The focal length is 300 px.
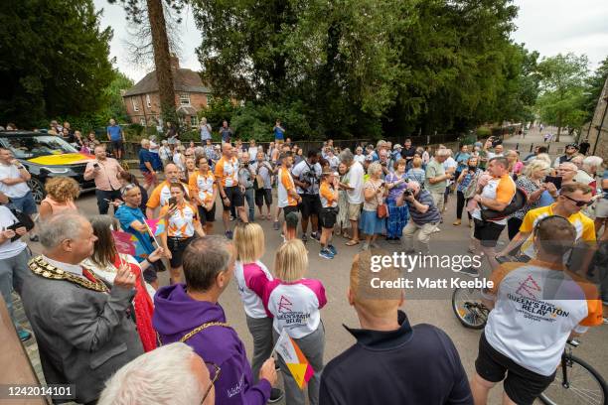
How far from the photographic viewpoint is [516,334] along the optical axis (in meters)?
2.08

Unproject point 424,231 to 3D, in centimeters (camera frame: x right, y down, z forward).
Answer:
(213, 52, 525)

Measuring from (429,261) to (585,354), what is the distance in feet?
6.80

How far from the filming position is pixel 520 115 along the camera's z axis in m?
40.1

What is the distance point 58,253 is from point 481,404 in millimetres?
3295

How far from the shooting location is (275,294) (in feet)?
7.98

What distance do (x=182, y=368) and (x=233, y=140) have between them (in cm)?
1491

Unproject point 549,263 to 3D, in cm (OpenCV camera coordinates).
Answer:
(165, 41, 200)

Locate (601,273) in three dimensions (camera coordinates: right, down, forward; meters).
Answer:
(3.70, 0.88, 3.70)

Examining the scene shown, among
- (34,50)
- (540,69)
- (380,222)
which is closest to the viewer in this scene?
(380,222)

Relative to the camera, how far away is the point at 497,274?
228 centimetres

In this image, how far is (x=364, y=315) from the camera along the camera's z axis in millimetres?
1414

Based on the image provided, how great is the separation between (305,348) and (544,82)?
190ft

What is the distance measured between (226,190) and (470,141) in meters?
25.7

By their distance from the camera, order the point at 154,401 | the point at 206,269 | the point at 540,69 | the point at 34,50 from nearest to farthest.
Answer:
the point at 154,401 → the point at 206,269 → the point at 34,50 → the point at 540,69

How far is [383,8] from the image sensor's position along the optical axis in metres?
12.7

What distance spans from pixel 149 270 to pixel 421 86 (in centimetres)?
1742

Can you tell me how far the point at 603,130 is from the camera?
49.4 feet

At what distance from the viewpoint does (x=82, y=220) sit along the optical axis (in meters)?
2.07

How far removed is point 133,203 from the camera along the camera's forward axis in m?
3.93

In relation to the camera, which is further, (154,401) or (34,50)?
(34,50)

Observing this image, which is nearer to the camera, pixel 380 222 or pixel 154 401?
pixel 154 401

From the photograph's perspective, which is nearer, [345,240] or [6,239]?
[6,239]
